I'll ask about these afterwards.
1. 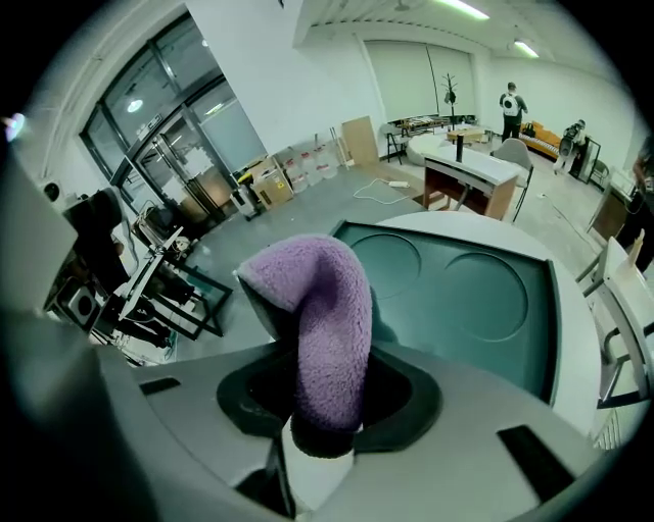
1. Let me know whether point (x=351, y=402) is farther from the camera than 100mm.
no
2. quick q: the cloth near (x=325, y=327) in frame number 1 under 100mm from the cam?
yes
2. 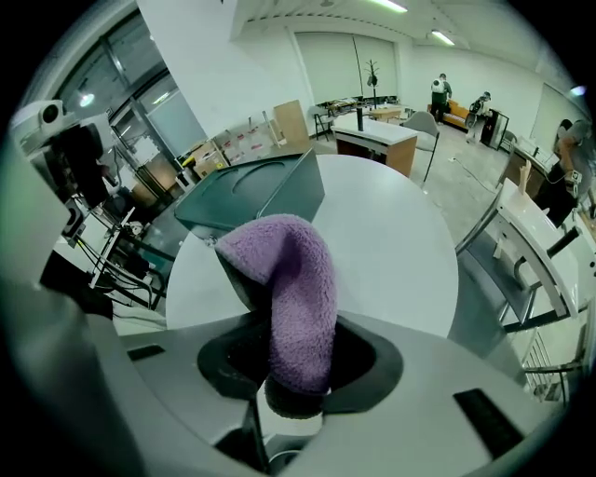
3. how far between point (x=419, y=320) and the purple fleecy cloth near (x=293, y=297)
Approximately 122mm.
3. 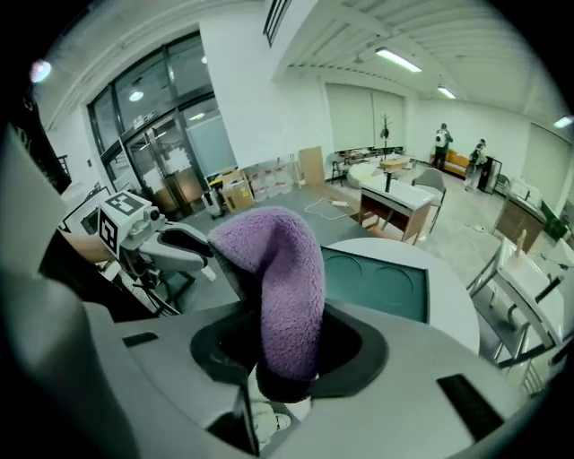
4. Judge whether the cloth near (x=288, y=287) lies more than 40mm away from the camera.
yes
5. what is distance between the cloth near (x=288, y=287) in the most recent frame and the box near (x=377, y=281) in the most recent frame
229mm
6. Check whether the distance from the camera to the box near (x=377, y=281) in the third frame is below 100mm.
no
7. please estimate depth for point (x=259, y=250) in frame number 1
1688mm.
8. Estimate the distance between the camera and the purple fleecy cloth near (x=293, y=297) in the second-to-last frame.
Approximately 77mm.
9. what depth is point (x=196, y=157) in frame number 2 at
1947mm.
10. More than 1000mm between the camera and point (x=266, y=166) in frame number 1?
yes
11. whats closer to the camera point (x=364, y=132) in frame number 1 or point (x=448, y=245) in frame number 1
Point (x=448, y=245) in frame number 1 is closest.
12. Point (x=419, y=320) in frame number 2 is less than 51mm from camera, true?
no
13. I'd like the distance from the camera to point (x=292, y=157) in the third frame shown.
Point (x=292, y=157) in the third frame shown sits about 2607mm away.
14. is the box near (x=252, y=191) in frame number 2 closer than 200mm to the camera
yes
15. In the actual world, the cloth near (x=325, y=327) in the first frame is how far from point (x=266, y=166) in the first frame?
Somewhere around 2801mm.
